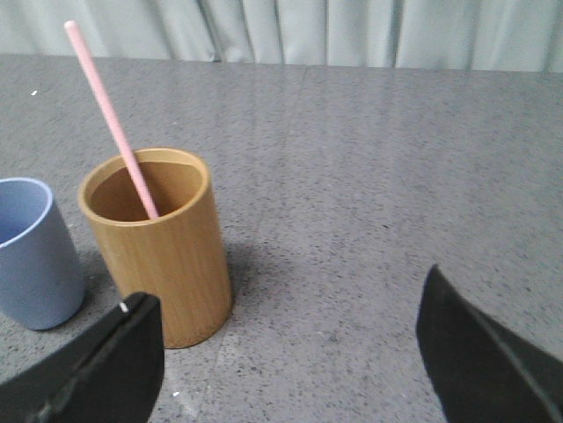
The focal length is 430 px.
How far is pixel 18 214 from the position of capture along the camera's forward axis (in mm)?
337

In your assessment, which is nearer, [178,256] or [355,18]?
[178,256]

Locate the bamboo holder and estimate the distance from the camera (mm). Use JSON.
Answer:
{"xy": [165, 246], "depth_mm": 263}

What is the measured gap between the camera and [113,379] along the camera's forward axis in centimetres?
8.8

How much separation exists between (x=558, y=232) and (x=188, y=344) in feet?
1.134

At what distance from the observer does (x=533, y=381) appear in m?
0.070

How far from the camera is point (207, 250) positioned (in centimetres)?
28.9

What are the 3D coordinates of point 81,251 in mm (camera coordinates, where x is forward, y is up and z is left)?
(414, -48, 187)

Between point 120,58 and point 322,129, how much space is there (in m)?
0.416

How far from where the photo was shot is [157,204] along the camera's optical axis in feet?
1.070

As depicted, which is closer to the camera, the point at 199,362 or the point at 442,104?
the point at 199,362

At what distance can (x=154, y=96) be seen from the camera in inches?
25.42

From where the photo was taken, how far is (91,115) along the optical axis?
61.2 centimetres

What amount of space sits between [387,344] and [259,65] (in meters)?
0.521

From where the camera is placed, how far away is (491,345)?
0.267 ft

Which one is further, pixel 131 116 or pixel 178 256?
pixel 131 116

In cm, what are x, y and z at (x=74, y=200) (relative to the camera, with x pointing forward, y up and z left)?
(47.1, 0.1, 22.1)

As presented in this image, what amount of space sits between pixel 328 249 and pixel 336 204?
65 mm
